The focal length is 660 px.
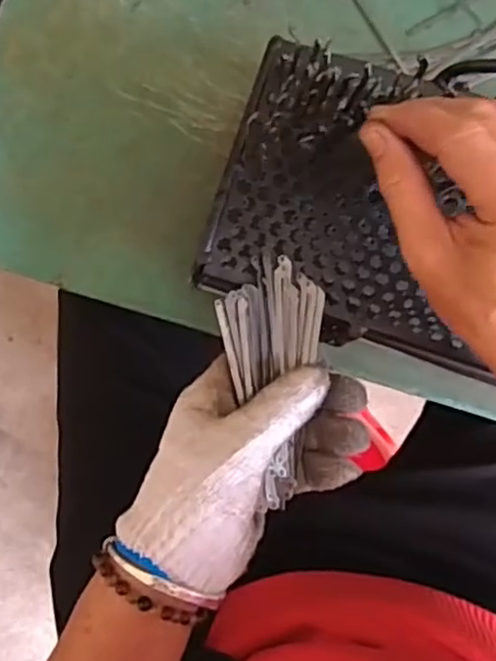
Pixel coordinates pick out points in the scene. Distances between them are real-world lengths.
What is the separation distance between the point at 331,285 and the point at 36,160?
22.3 centimetres

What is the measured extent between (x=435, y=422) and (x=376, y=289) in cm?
23.5

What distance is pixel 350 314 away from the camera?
0.37 metres

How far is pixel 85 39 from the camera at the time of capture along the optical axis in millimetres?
447

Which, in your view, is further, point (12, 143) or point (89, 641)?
point (12, 143)

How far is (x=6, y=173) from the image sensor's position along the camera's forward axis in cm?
43.7

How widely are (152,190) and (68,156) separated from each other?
6.2cm

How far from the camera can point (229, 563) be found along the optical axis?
12.71 inches

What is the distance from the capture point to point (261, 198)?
1.190 feet

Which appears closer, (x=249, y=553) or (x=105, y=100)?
(x=249, y=553)

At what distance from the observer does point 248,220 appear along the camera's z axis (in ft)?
1.19

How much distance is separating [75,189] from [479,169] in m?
0.28

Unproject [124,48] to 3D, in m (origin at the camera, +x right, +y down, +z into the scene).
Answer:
(-0.089, -0.204, 0.449)

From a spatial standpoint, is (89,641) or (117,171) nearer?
(89,641)

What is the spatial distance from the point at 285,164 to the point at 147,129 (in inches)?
5.18

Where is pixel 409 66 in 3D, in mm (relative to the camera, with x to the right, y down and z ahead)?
(112, -187, 459)

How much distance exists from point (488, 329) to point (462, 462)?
0.29 m

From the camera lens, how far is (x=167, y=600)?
31.1 centimetres

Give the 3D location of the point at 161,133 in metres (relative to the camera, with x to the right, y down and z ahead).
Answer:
(-0.061, -0.139, 0.444)

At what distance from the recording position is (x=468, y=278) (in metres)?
0.28

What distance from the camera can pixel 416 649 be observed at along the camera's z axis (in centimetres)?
38.5
